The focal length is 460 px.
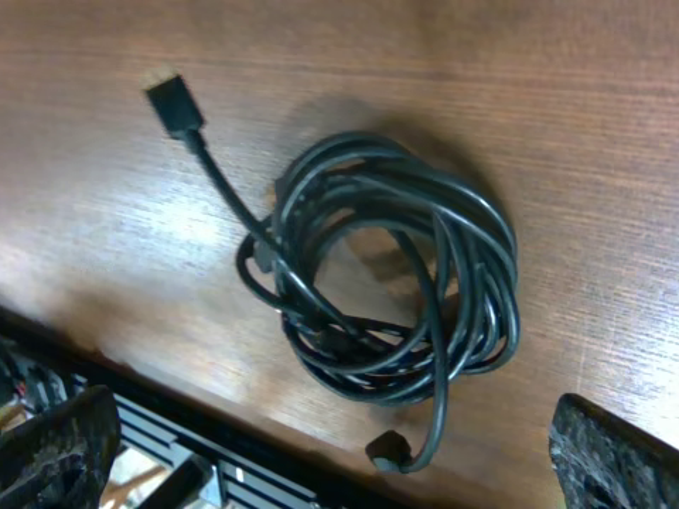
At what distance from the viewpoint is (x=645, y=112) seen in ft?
0.520

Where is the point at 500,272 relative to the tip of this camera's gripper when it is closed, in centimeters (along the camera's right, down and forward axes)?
(6.5, -2.7, 9.0)

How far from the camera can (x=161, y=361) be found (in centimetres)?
36.1

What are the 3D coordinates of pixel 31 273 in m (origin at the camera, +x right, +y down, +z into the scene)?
(-0.281, 0.017, 0.416)

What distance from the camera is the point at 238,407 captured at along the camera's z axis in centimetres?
33.6

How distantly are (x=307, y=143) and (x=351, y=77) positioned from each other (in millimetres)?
40

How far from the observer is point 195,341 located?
0.331 m

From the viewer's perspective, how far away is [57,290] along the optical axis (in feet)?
1.321

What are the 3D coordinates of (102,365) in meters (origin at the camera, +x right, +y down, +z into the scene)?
(-0.212, 0.100, 0.410)

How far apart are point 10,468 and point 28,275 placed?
1.413 ft

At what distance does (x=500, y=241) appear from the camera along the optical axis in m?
0.181

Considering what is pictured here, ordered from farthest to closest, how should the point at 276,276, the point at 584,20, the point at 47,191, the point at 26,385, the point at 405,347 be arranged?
1. the point at 26,385
2. the point at 47,191
3. the point at 276,276
4. the point at 405,347
5. the point at 584,20

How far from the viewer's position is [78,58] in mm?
285

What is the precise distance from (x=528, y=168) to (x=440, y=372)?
0.089 m

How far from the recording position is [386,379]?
0.208 meters

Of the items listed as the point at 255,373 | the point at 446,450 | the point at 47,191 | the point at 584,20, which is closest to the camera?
the point at 584,20

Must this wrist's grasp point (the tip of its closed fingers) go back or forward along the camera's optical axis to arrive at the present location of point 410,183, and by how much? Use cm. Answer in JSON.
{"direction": "forward", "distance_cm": 8.4}

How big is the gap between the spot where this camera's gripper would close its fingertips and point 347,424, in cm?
20.5

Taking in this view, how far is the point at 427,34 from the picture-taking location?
0.183 metres

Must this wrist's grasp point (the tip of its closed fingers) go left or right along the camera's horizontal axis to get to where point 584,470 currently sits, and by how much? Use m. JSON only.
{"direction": "right", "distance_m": 0.045}

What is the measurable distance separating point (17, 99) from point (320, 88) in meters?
0.256

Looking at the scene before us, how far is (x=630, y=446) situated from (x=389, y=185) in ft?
0.411

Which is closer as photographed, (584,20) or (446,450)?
(584,20)

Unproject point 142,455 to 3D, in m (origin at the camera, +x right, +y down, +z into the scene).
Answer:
(-0.174, 0.178, 0.404)

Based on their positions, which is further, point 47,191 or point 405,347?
point 47,191

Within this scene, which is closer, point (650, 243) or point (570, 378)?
point (650, 243)

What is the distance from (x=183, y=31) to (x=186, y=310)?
7.05 inches
